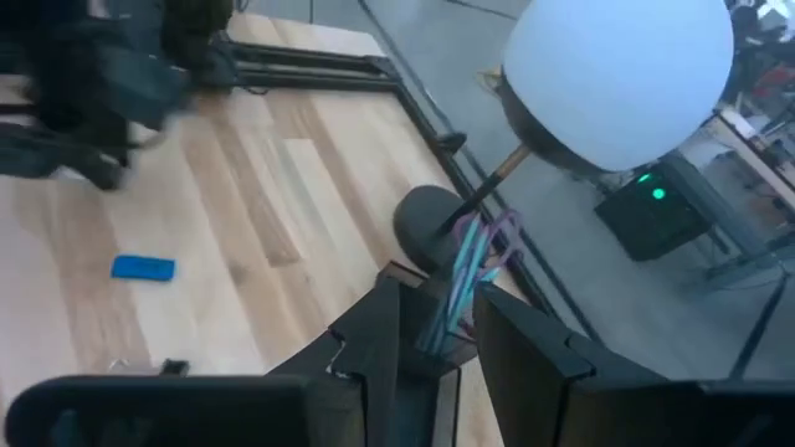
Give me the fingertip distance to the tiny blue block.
approx. 36.7 cm
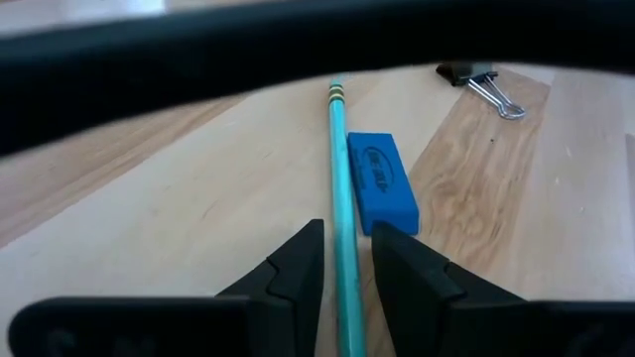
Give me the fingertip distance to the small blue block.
approx. 1.7 cm
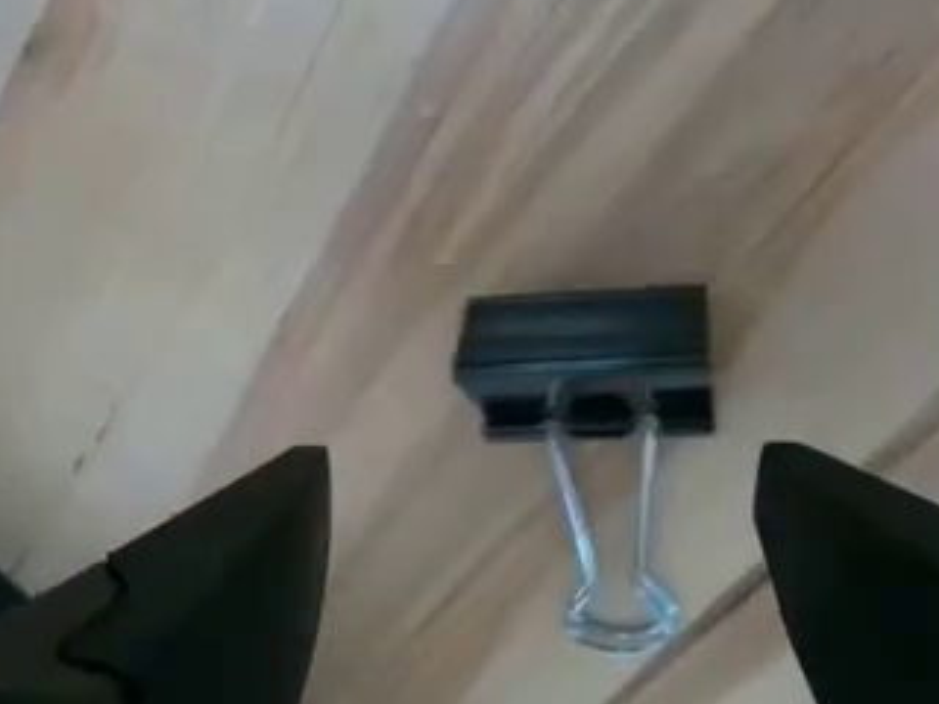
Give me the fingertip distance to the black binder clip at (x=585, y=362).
approx. 2.2 cm
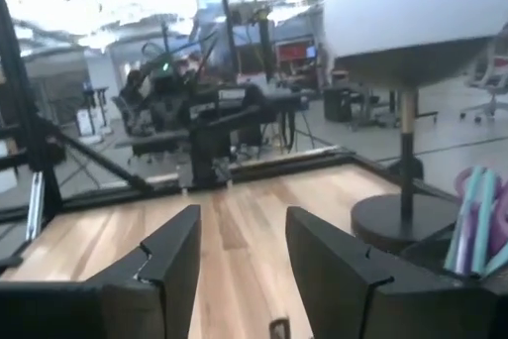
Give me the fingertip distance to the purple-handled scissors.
approx. 27.5 cm
